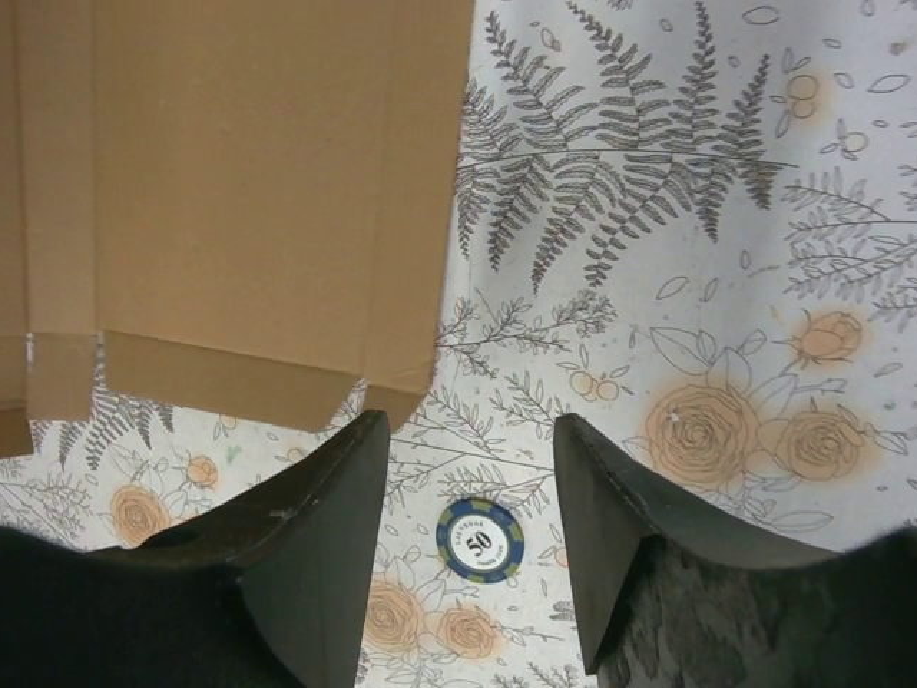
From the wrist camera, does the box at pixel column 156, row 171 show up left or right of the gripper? left
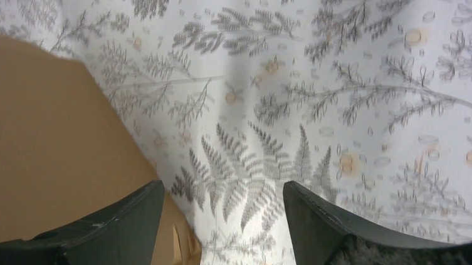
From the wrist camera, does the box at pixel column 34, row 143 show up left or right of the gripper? left
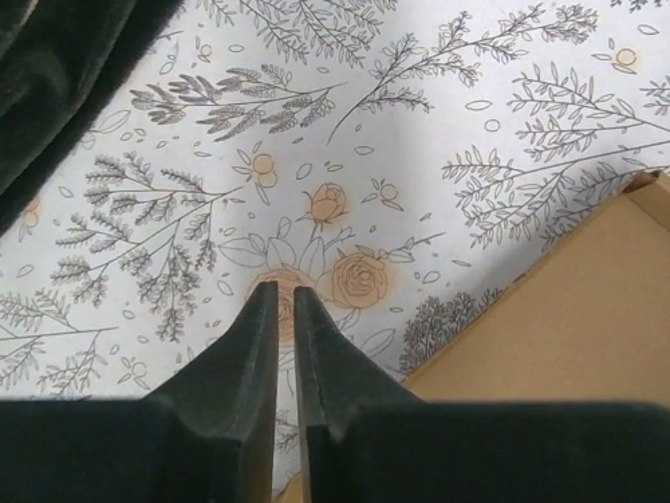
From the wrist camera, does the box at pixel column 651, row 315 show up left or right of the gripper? right
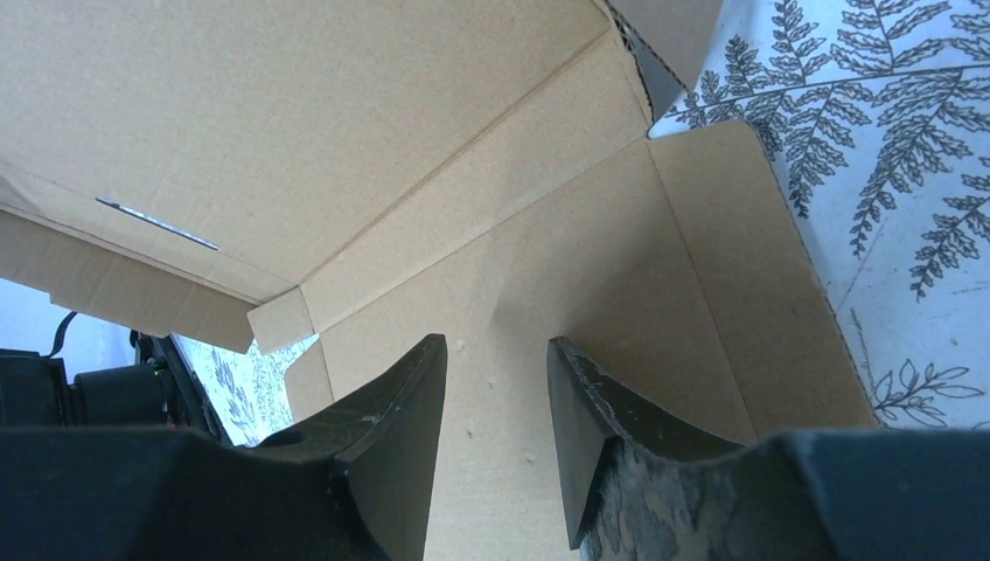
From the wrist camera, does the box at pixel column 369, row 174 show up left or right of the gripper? left
